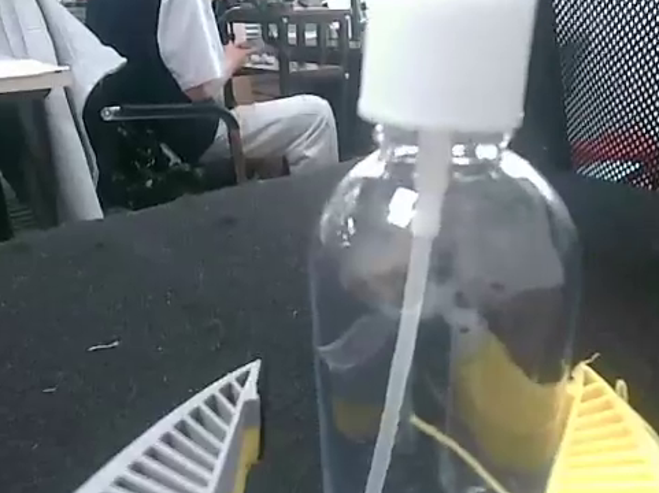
depth reading for the surface at (67,296):
0.287 meters
the surface at (80,199) / the capped bottle seen at (487,273) distance:
1.127 meters
viewer distance to the capped bottle seen at (487,273):
0.096 meters
distance from camera to the surface at (30,62):
1.076 meters
distant one of the surface at (26,33), the surface at (15,318):
the surface at (26,33)
closer: the surface at (637,336) or the surface at (158,0):
the surface at (637,336)
